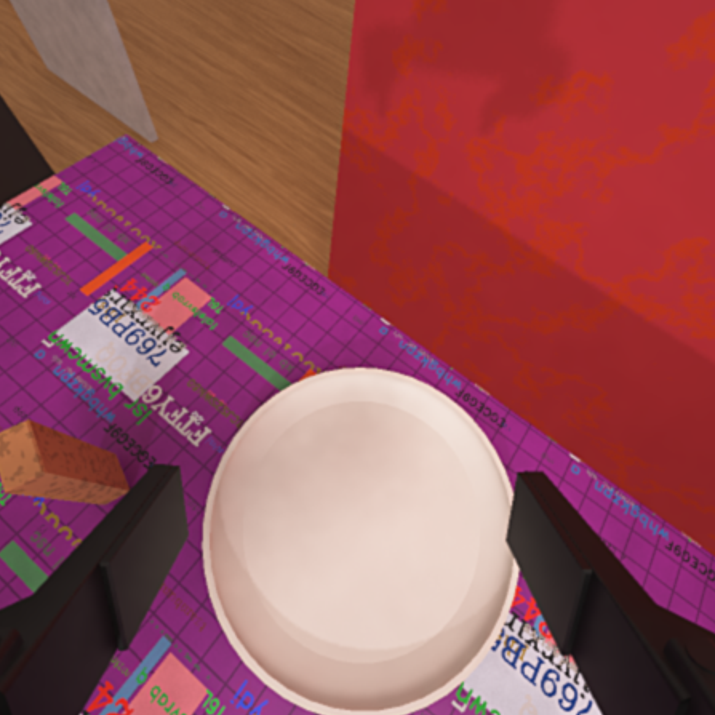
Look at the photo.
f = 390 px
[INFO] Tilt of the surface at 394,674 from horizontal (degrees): 21 degrees
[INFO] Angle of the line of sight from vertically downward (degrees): 24 degrees
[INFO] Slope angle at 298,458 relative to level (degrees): 0 degrees
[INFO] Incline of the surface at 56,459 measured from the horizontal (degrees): 90 degrees
